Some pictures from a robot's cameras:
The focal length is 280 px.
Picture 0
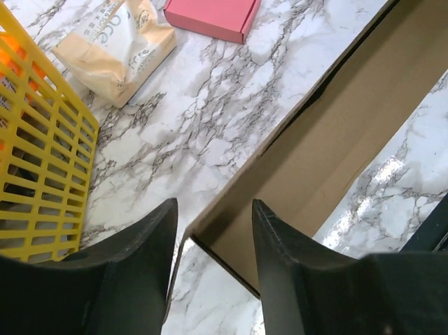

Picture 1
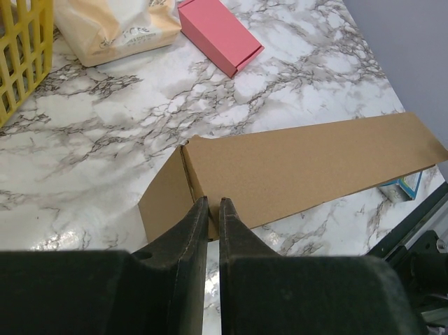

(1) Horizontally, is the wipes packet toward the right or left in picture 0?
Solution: left
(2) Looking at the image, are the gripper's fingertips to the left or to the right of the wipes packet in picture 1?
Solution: right
